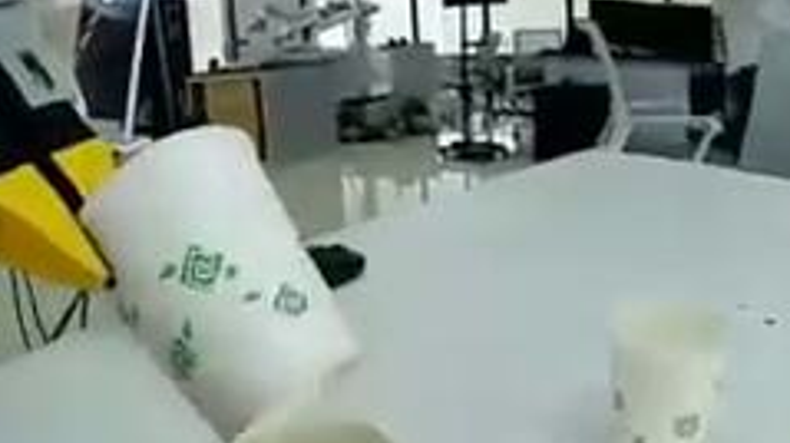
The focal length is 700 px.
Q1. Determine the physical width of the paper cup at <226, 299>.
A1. 5.8 centimeters

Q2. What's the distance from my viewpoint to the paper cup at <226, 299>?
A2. 19.3 centimeters

